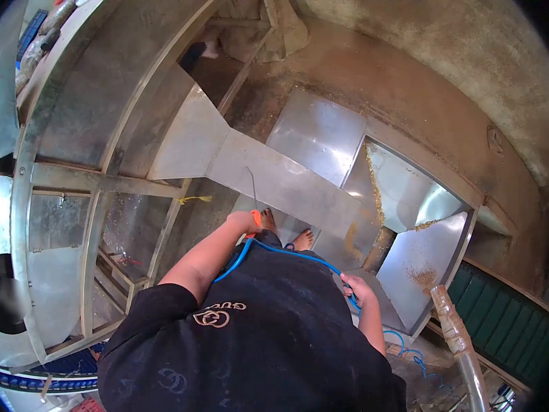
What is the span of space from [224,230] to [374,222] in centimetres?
137.7

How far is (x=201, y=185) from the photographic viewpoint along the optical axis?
146.3 cm

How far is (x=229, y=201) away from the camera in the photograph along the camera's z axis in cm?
138.8

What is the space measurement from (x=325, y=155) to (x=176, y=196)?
933mm

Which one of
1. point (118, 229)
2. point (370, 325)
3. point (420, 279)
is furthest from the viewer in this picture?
point (118, 229)

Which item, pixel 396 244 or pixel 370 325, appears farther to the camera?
pixel 396 244

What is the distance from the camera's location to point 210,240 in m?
0.453

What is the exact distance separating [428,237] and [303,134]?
128.2 centimetres

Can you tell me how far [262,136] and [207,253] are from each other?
109.5 centimetres

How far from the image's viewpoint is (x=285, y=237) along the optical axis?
1330 millimetres

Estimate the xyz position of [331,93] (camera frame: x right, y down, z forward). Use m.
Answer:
(0.409, -0.781, 1.291)

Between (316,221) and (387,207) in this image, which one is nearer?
(316,221)

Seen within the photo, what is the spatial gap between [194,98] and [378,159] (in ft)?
4.093

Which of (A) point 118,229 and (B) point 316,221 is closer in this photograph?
(B) point 316,221

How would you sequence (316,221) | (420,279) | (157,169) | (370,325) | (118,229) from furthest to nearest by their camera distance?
1. (118,229)
2. (420,279)
3. (316,221)
4. (157,169)
5. (370,325)

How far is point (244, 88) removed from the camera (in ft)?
4.584

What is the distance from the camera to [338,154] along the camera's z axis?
4.231 feet

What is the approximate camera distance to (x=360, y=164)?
1.418 meters

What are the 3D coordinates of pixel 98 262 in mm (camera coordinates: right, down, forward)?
(-1212, 394, 1049)

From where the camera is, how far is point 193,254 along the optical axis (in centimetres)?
40.0

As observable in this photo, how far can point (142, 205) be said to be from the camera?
4.802ft

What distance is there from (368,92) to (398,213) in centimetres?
93.4

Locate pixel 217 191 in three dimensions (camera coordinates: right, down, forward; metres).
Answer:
(-0.396, -0.102, 1.426)
